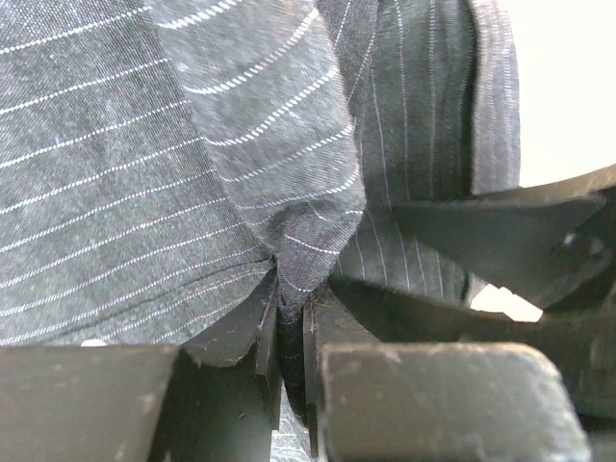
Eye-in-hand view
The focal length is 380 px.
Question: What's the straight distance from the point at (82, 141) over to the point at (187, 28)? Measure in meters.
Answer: 0.059 m

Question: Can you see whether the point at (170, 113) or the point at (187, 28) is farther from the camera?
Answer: The point at (170, 113)

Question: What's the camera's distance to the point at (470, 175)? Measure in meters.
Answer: 0.179 m

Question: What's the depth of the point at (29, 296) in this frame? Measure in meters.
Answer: 0.141 m

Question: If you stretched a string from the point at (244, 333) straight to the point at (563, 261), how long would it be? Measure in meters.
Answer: 0.119 m

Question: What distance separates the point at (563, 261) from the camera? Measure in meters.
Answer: 0.137 m

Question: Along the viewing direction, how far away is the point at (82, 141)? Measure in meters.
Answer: 0.126 m

